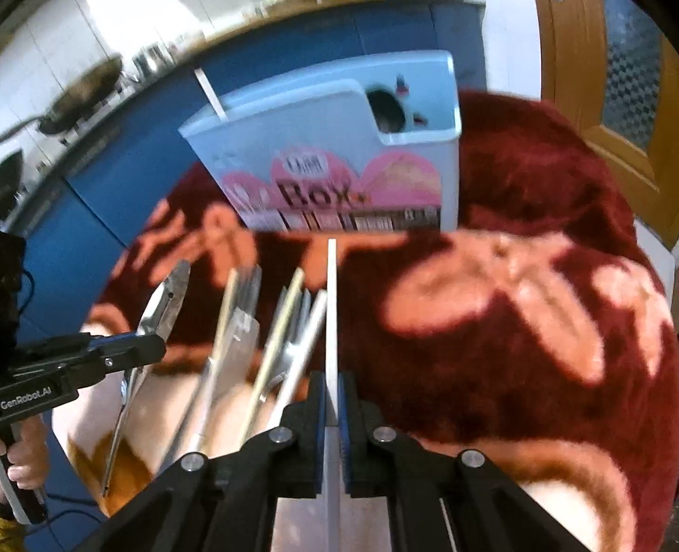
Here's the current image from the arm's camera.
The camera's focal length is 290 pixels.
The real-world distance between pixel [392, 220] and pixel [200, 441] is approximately 19 cm.
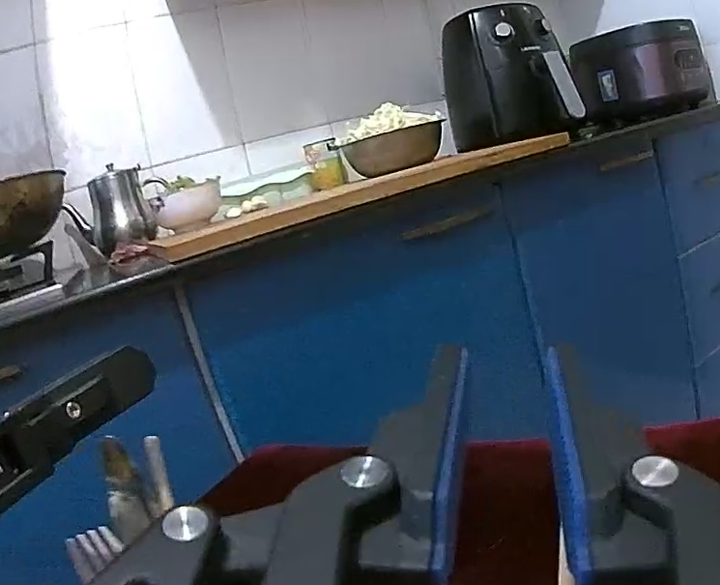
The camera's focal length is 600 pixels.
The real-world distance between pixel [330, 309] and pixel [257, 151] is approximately 57 cm.
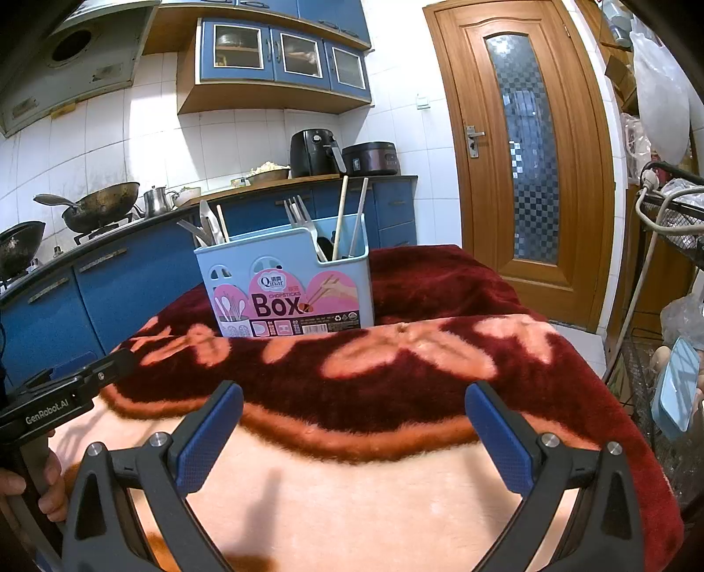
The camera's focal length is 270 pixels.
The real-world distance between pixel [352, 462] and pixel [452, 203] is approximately 150 cm.
